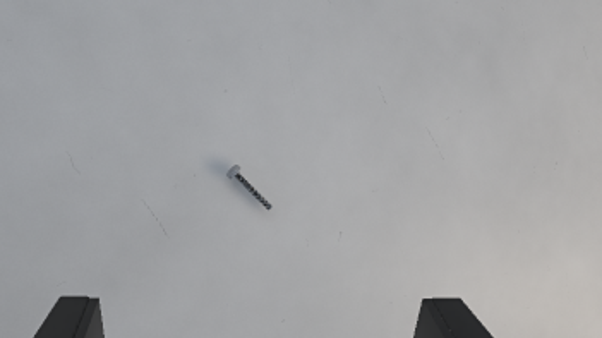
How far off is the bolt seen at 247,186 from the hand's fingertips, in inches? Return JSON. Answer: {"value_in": 3.8}
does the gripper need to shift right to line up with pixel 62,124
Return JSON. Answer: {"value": false}
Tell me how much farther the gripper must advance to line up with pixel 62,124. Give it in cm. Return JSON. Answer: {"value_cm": 8.8}
